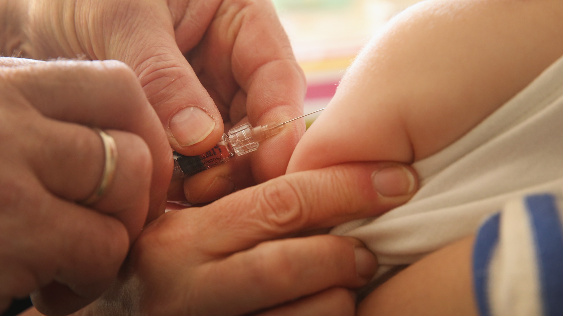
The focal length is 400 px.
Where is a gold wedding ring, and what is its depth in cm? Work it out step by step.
Pixel: (106, 168)
Edge pixels: (95, 202), (111, 136)
Span in the image = sqrt((111 - 95)**2 + (202 - 136)**2) = 68 px
True span ~ 2.1 cm
Depth = focal length * true span / span in the image = 400 * 2.1 / 68 = 12.4 cm
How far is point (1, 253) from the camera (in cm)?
10.8
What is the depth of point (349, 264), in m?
0.14
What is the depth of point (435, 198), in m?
0.13
